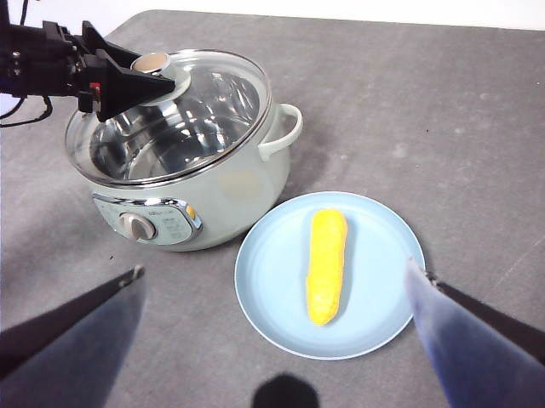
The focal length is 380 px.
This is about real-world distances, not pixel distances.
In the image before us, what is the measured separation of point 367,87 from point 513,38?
253mm

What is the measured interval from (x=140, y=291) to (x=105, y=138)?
402 mm

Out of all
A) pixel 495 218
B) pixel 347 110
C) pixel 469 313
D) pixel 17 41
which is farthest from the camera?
pixel 347 110

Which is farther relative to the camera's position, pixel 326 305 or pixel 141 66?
pixel 141 66

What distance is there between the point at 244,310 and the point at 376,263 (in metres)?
0.150

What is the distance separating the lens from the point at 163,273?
0.466 meters

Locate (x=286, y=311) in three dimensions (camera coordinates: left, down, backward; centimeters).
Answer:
(-0.8, 11.4, -40.1)

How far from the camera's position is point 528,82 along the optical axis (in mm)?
555

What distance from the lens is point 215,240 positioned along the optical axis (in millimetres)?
442

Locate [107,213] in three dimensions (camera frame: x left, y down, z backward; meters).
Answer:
(0.185, 0.012, -0.416)

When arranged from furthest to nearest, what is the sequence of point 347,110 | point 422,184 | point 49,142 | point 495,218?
1. point 49,142
2. point 347,110
3. point 422,184
4. point 495,218

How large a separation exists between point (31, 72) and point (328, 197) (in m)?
0.321

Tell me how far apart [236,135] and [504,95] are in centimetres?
38.5

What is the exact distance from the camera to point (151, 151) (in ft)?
1.697

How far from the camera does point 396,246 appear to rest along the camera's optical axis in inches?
16.59

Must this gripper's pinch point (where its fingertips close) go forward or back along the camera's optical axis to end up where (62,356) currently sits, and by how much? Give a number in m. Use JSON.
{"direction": "back", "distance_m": 0.048}

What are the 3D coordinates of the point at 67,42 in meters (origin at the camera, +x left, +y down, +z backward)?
(0.187, -0.143, -0.341)

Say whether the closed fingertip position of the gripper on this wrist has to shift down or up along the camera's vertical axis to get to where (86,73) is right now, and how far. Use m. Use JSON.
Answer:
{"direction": "up", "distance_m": 0.141}

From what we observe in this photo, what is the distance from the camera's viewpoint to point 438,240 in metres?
0.427

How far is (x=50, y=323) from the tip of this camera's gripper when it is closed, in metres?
0.069

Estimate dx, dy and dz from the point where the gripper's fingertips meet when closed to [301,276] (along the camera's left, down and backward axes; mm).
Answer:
(-25, 56, -290)

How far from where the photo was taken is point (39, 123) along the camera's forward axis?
729 millimetres

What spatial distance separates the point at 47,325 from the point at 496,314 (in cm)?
10.8

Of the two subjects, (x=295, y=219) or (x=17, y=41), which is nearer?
(x=17, y=41)

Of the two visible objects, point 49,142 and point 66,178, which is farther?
point 49,142

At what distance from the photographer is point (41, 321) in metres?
0.089

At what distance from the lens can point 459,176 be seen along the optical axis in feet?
1.560
